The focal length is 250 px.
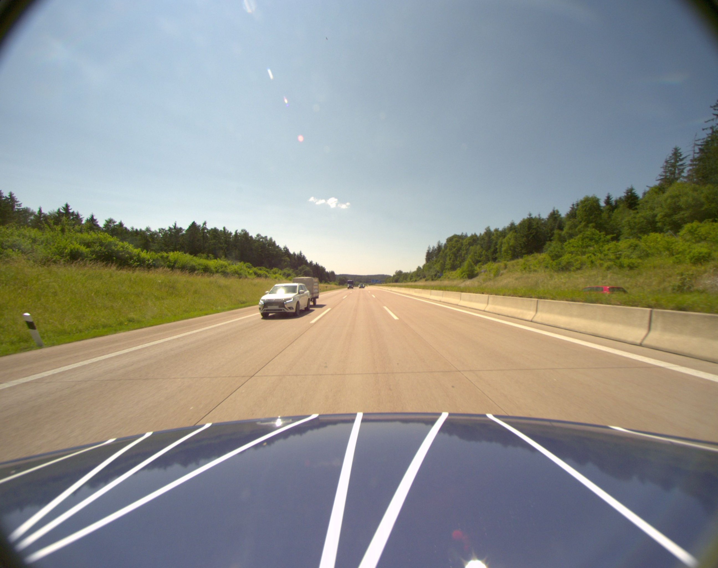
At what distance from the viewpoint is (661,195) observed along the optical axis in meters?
41.1

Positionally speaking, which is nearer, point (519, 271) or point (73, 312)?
point (73, 312)

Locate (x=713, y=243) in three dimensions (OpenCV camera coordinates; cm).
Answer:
(3995, -493, 2857)

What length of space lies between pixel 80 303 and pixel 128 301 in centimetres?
306

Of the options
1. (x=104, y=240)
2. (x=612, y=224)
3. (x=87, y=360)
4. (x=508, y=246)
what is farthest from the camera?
(x=508, y=246)

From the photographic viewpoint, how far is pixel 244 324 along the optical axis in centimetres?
1103

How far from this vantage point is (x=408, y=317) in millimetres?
11918

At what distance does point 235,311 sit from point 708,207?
6138 centimetres

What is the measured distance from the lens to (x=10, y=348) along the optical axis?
799cm

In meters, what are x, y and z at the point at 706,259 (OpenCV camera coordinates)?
(36.00, -2.88, 26.25)

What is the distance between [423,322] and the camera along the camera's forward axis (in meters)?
10.3

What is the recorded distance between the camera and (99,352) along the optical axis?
22.6 ft

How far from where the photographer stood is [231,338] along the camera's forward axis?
8.13 m

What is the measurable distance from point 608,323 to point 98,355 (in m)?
13.2

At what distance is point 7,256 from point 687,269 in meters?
54.8

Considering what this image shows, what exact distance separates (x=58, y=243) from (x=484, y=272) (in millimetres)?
83812

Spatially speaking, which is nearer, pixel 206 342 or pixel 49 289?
pixel 206 342

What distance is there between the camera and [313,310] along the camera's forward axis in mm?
16053

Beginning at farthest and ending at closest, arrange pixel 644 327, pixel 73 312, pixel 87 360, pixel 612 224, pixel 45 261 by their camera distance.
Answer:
pixel 612 224, pixel 45 261, pixel 73 312, pixel 87 360, pixel 644 327

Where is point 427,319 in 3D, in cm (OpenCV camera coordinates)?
(294, 144, 1099)

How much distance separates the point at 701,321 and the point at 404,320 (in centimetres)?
768

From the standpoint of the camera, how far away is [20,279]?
11407 mm

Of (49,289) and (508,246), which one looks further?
(508,246)
